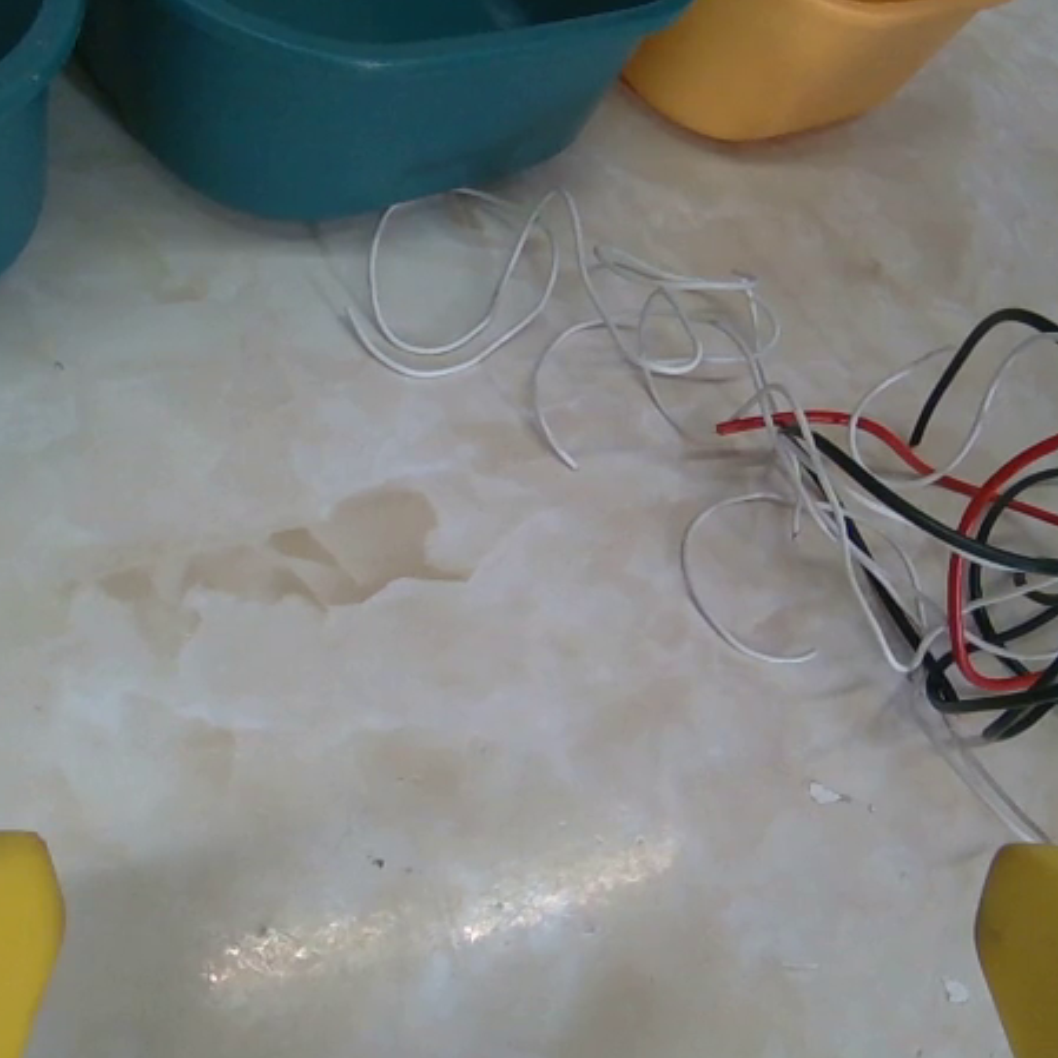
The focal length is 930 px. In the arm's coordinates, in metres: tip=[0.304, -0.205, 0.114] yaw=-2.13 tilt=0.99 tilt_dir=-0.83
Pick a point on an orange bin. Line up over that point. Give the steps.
Orange bin: at (776, 55)
Where the gripper would land: (317, 951)
Error right in the picture ≈ 0.102 m
Error up in the picture ≈ 0.249 m
Picture right, in the arm's axes = (cos(yaw), sin(yaw)) = (cos(-2.13), sin(-2.13)) = (-0.531, -0.848)
Picture up, in the arm's axes = (-sin(yaw), cos(yaw)) = (0.848, -0.531)
Move = error right * picture right + error up * picture up = 0.102 * (-0.531, -0.848) + 0.249 * (0.848, -0.531) = (0.157, -0.219) m
Target = tip + move = (0.304, -0.205) + (0.157, -0.219) = (0.461, -0.424) m
Length of the move = sqrt(0.157^2 + (-0.219)^2) = 0.269 m
Already lined up (within 0.02 m)? 0.269 >= 0.02, so no
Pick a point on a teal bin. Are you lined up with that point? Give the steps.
Teal bin: at (305, 97)
Where the gripper would land: (317, 951)
Error right in the picture ≈ -0.032 m
Error up in the picture ≈ 0.158 m
Picture right, in the arm's axes = (cos(yaw), sin(yaw)) = (cos(-2.13), sin(-2.13)) = (-0.531, -0.848)
Picture up, in the arm's axes = (-sin(yaw), cos(yaw)) = (0.848, -0.531)
Move = error right * picture right + error up * picture up = -0.032 * (-0.531, -0.848) + 0.158 * (0.848, -0.531) = (0.151, -0.057) m
Target = tip + move = (0.304, -0.205) + (0.151, -0.057) = (0.455, -0.262) m
Length of the move = sqrt(0.151^2 + (-0.057)^2) = 0.161 m
Lined up (within 0.02 m)? 0.161 >= 0.02, so no
